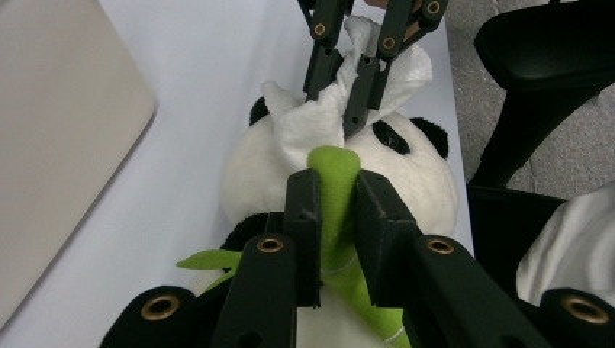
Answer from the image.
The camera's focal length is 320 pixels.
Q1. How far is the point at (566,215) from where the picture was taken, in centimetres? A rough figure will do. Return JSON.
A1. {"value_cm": 32}

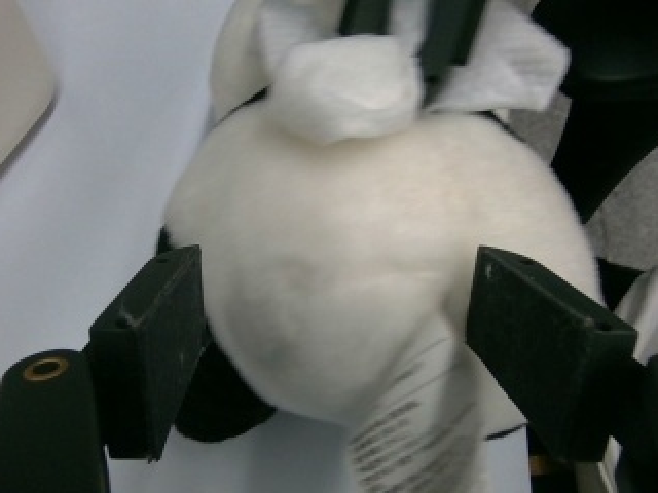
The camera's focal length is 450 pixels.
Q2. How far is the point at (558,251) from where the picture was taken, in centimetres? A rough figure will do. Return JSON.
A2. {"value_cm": 12}

